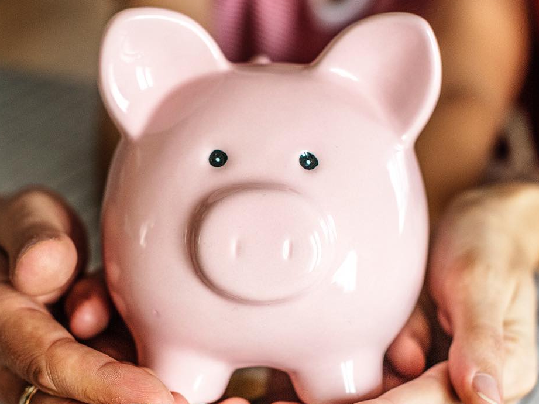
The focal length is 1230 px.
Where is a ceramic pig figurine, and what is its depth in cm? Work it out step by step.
Pixel: (267, 201)
Edge pixels: (264, 62), (302, 400)
Apparent span = sqrt((302 - 264)^2 + (400 - 62)^2) = 340 px
Physical span: about 11.1 cm
Depth = focal length * physical span / apparent span = 1230 * 11.1 / 340 = 40.2 cm
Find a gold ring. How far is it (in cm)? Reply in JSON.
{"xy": [26, 403], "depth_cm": 43.2}
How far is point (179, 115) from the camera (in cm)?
40.7
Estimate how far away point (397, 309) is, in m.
0.411
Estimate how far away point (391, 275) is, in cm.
40.3
